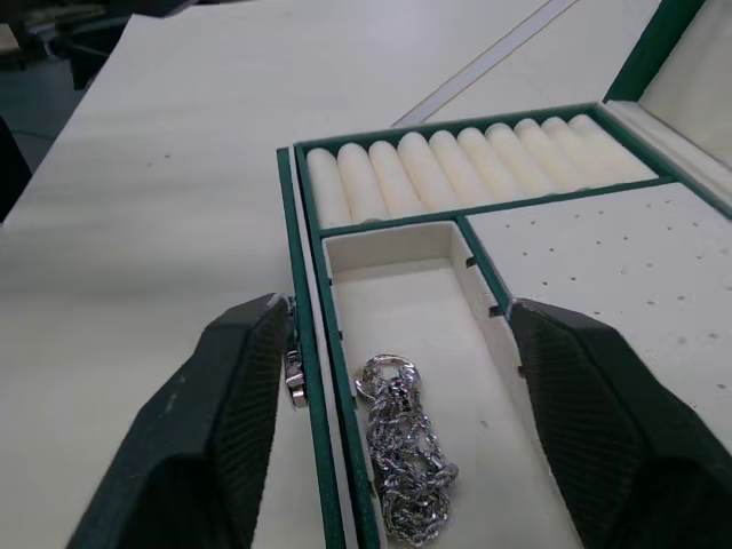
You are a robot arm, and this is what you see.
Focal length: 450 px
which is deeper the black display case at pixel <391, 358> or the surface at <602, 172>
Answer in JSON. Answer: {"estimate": null}
From this vantage point, how far off is the tray at pixel <307, 343> (centimeters)? Answer in JSON. Answer: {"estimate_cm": 13.2}
